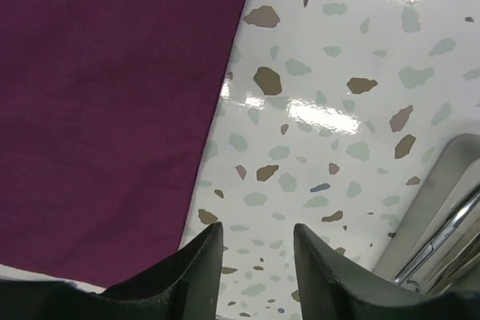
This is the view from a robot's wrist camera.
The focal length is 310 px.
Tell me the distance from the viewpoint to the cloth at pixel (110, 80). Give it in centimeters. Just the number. 20.3
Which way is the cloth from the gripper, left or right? left
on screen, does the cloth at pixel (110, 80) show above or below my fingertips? above
